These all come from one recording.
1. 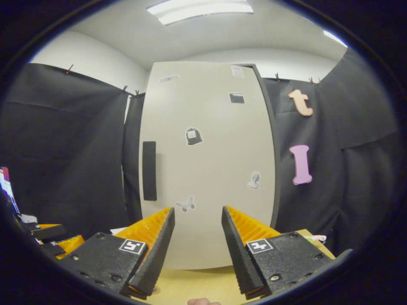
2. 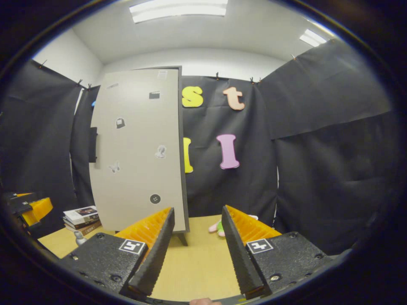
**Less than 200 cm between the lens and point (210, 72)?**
yes

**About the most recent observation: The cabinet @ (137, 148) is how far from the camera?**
around 46.6 cm

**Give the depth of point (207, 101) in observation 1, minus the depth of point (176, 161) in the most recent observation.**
-11.8 cm

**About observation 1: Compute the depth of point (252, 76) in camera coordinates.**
around 40.5 cm

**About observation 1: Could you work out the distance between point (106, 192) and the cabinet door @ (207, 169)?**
around 91.8 cm

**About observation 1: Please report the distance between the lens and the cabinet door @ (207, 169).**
around 34.7 cm

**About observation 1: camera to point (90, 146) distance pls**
around 77.8 cm

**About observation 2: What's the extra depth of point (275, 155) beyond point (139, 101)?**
around 59.7 cm

